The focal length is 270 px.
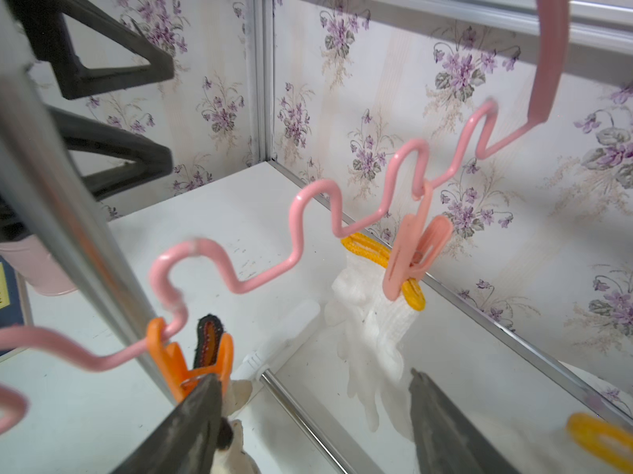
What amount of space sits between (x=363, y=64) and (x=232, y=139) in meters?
0.38

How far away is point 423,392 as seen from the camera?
0.08 meters

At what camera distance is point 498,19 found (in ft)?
1.06

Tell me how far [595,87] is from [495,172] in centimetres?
13.9

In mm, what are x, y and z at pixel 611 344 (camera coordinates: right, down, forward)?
(453, 154, 420)

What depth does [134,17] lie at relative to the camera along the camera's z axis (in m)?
0.45

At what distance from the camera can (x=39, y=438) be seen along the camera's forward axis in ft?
0.96

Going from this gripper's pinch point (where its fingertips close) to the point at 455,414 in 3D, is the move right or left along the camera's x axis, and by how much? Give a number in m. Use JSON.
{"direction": "right", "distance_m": 0.039}

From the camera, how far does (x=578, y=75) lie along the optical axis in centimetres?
33.5

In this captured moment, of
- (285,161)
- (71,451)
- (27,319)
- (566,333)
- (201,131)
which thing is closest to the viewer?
(71,451)

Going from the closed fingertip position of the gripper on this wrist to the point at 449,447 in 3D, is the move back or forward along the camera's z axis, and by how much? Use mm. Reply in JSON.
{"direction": "back", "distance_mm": 29}

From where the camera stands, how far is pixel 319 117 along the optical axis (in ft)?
2.01

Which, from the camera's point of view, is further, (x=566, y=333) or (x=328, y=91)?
(x=328, y=91)

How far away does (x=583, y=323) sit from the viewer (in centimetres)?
43.4

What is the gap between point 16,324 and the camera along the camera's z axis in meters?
0.36

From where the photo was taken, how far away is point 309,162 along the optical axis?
69.0 centimetres

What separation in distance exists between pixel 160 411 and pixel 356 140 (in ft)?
1.78

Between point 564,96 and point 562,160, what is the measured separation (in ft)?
0.26

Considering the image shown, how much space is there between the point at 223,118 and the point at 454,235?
588 millimetres

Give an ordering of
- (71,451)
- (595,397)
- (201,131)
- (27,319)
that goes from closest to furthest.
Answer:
(71,451) < (27,319) < (595,397) < (201,131)

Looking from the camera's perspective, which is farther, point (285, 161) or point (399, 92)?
point (285, 161)

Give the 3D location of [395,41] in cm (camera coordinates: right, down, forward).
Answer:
(13.2, -30.6, 44.7)

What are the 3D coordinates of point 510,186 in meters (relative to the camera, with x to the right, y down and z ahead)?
(0.308, -0.075, 0.431)

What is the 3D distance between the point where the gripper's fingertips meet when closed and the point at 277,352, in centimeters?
28.6

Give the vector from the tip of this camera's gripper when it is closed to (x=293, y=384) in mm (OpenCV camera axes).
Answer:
(-31, 138, 269)

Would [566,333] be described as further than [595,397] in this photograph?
Yes

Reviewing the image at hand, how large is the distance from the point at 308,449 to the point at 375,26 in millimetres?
598
